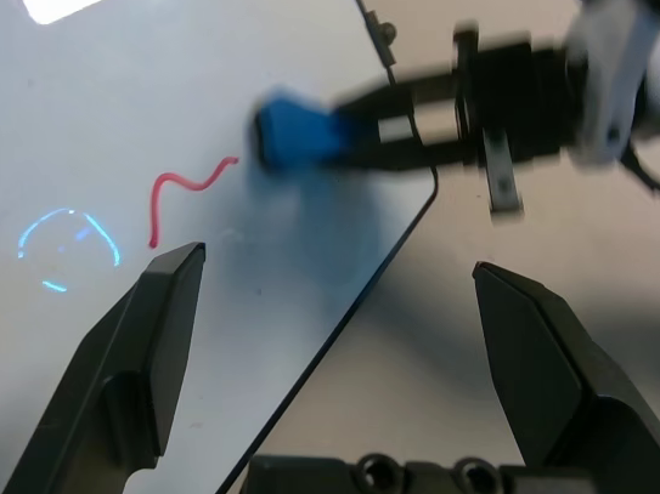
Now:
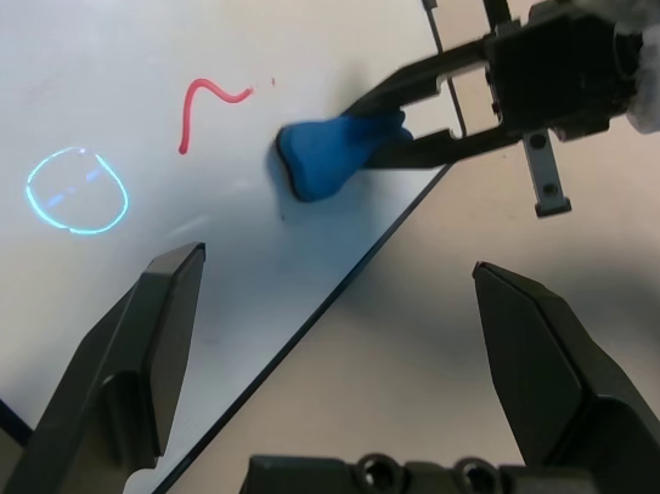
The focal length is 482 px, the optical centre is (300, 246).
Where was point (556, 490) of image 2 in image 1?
on the gripper
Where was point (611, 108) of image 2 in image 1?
moved
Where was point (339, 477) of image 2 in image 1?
on the gripper
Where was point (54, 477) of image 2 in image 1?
on the gripper
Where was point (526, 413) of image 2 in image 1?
on the gripper
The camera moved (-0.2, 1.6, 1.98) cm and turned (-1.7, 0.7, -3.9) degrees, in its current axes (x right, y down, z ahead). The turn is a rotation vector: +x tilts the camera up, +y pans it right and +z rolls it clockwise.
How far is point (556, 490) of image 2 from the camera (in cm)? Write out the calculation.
In image 1: it moves with the camera, so can't triangulate
Estimated depth ≈ 6.0 cm
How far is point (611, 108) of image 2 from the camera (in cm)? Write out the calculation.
In image 1: it moved, so can't triangulate
Estimated depth ≈ 17.9 cm
